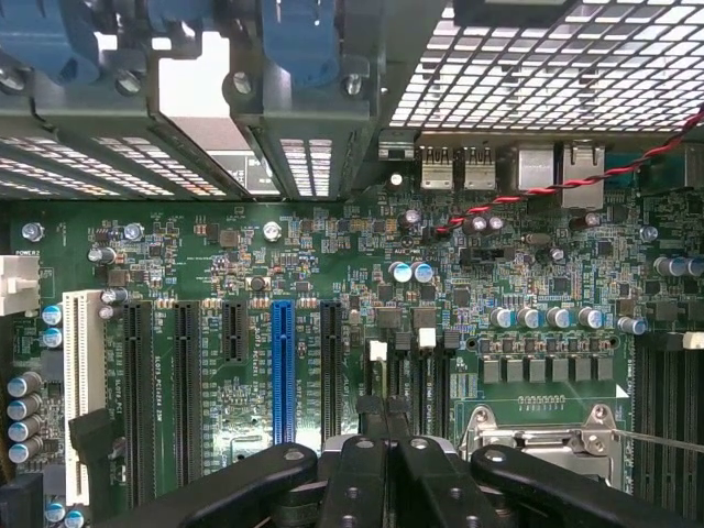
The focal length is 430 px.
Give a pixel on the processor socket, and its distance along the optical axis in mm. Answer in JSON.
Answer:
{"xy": [539, 435], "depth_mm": 189}

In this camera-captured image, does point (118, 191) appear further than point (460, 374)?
No

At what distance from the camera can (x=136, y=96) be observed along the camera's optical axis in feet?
0.259

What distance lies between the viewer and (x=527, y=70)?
108mm

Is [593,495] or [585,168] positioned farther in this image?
[585,168]

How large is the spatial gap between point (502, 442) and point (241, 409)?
0.379 ft

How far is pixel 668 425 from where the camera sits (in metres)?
0.196

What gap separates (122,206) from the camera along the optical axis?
18.4cm

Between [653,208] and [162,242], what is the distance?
0.222 metres

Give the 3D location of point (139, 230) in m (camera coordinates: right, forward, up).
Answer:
(-0.090, 0.183, 0.017)

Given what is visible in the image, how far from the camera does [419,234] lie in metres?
0.192

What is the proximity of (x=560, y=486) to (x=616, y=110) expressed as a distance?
0.114m

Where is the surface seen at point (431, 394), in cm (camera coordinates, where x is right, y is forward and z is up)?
(3.6, 19.1, -5.5)

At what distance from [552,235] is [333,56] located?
15.6 centimetres

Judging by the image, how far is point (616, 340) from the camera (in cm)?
19.8

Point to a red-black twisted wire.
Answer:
[551,189]

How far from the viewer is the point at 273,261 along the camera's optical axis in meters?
0.188

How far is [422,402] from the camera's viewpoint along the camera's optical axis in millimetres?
190

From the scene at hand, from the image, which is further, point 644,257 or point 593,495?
point 644,257
